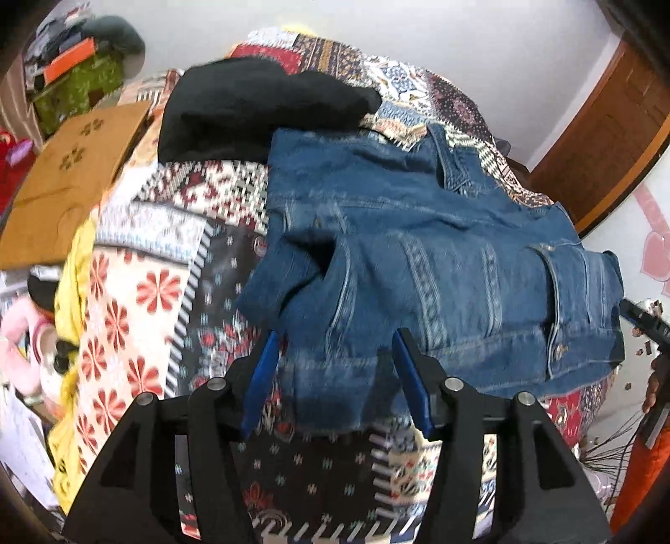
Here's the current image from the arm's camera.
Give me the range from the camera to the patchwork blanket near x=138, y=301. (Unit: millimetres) About 158 millimeters
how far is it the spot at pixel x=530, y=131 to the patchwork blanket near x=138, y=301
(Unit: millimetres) About 2414 millimeters
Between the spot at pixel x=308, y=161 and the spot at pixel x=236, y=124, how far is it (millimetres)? About 87 millimeters
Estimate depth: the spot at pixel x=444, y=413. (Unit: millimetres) About 65 millimeters
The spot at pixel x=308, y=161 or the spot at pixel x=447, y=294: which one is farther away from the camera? The spot at pixel x=308, y=161
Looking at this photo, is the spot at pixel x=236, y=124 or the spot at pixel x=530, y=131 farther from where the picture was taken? The spot at pixel x=530, y=131
